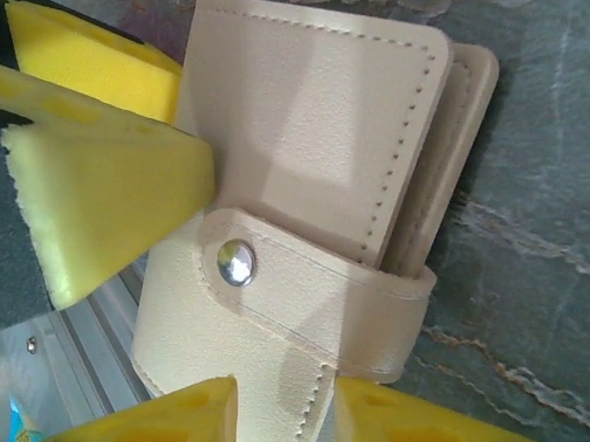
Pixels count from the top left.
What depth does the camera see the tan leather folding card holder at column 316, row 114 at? 3.5 in.
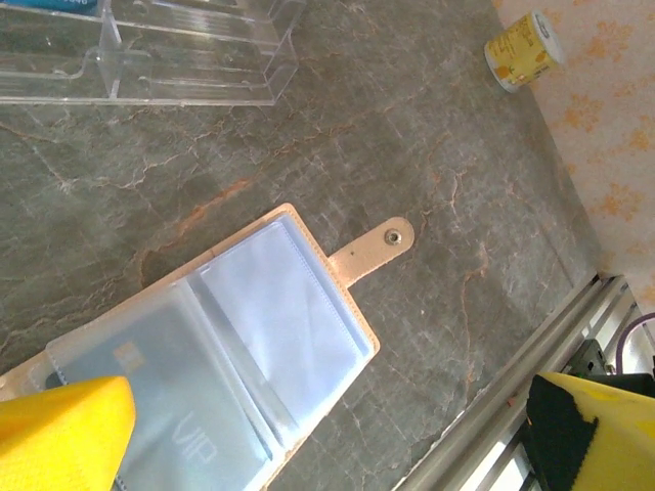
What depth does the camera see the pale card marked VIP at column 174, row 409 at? 6.3 in.
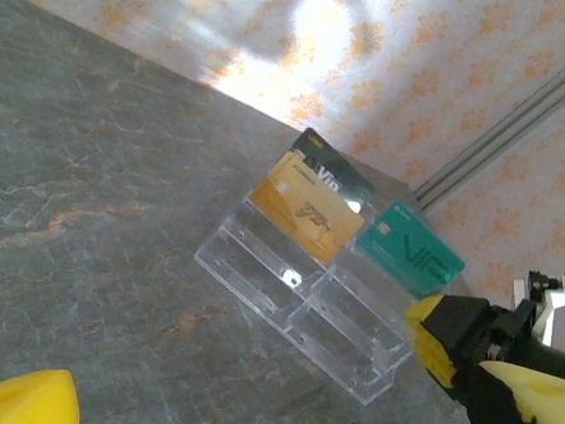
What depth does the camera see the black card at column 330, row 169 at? 17.3 in.
